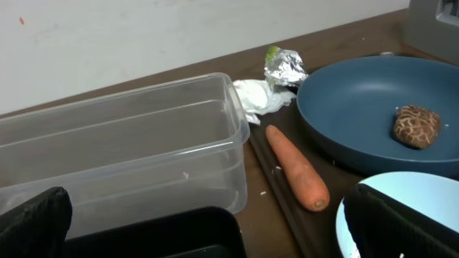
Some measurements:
how far is the carrot in front of gripper along the direction its pointing
Use a full sentence.
Projected onto the approach axis, the distance from the fingertips to the carrot comes to 127 mm.
How far to go forward till I'm level with the dark blue plate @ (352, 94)? Use a full sentence.
For the fingertips to be even with the dark blue plate, the arm must advance 283 mm.
The gripper needs to line up with the dark blue plate; what side-to-side move does that take? Use a full sentence.
The left/right gap between the gripper fingers and the dark blue plate measures 194 mm to the right.
I need to center on the carrot. Shift left or right? Use a full sentence.
Aligning the TCP with the carrot requires a shift to the right.
